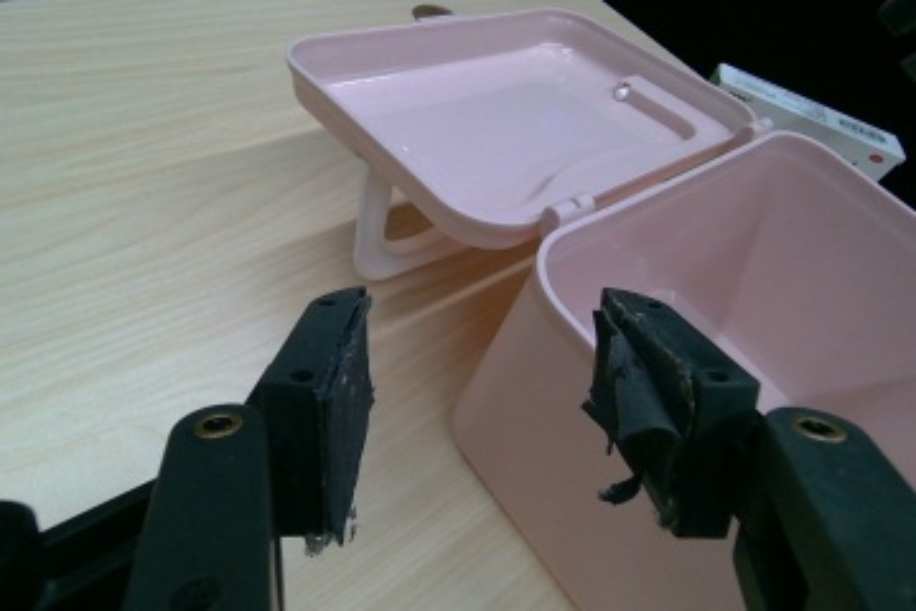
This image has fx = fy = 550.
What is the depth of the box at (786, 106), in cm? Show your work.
Actual size ≈ 14.2 cm
Endpoints: (716, 69), (896, 164)
Size in pixels = √((896 − 716)² + (164 − 69)²) = 204 px
Depth = focal length × actual size ÷ size in pixels = 550 × 14.2 ÷ 204 = 38.3 cm
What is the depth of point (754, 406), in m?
0.072
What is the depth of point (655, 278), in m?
0.350
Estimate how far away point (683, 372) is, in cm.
7.7
